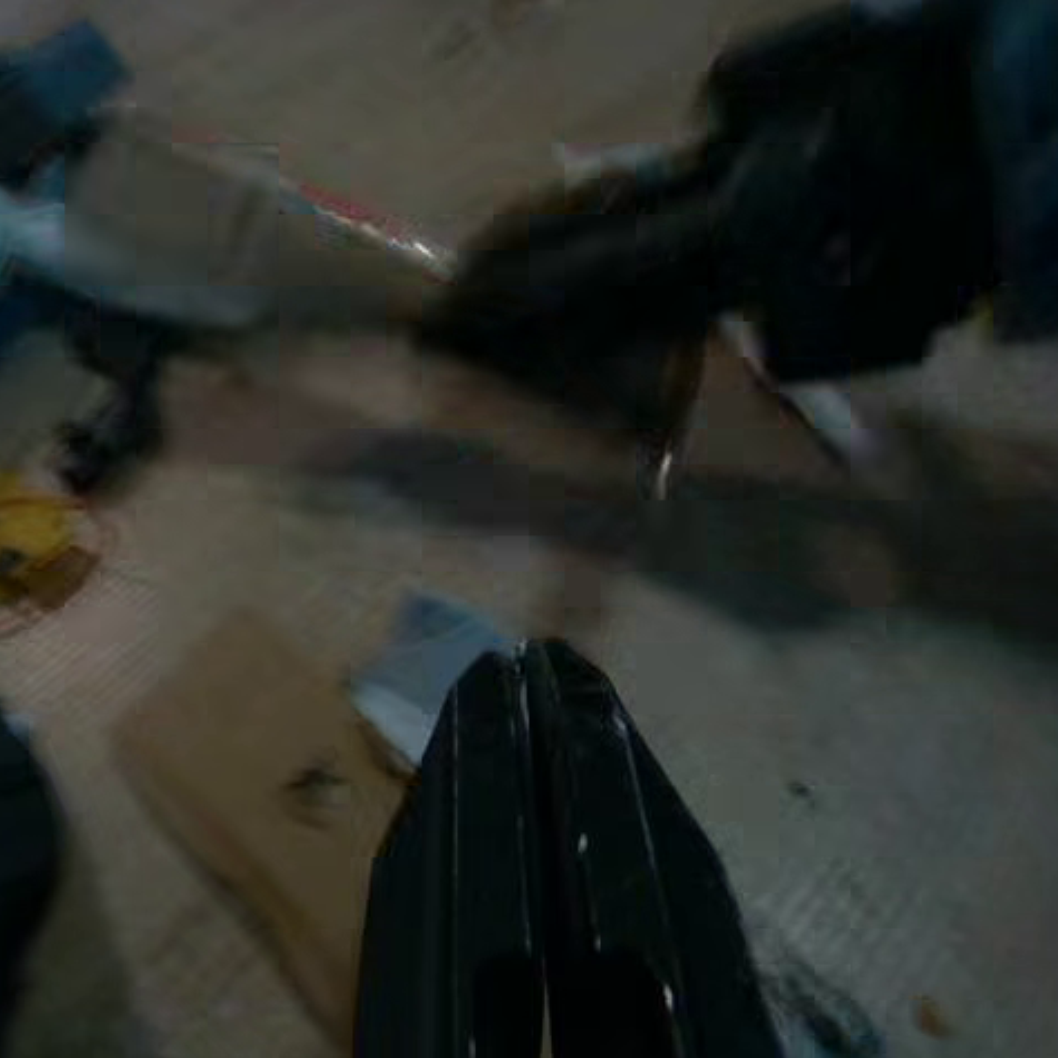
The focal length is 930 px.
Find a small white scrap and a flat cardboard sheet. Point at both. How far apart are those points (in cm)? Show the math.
Small white scrap: at (427, 664), depth ~ 19.2 cm
Flat cardboard sheet: at (268, 818), depth ~ 18.1 cm
Gap in the image plane ~ 4.2 cm
Depth gap = 19.2 - 18.1 = 1.1 cm
Total distance = sqrt(gap in the image plane**2 + depth gap**2) = sqrt(4.2**2 + 1.1**2) = 4.3 cm
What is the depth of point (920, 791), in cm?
18.0
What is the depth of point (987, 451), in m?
0.226
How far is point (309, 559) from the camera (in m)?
0.227
